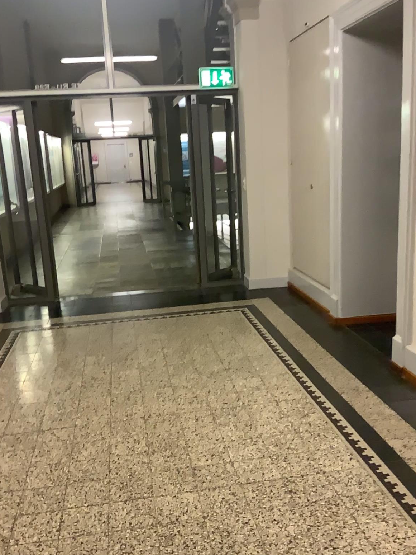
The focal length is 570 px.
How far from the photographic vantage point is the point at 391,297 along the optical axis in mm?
4943

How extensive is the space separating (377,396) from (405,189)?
1255mm

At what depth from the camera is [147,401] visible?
140 inches

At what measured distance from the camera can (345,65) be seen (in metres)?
4.41

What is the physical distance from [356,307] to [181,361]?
1.65 metres

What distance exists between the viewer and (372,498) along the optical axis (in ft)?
8.08

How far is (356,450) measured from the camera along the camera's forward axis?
2853mm

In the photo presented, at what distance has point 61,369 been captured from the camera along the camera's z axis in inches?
163

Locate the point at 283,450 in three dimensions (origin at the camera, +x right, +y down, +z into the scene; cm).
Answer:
(39, 88, 290)

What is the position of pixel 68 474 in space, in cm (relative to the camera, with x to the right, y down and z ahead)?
(-67, 95, 277)

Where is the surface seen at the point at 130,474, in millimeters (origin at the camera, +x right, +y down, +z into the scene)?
(-370, 945, 2744)

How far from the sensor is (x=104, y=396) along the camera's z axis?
12.0 ft

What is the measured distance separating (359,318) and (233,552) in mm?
3027

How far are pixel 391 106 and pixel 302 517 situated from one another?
11.4 ft

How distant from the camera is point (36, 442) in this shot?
10.2ft

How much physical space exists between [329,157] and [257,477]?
286 cm

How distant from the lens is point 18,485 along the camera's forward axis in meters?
2.70

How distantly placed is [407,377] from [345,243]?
144cm
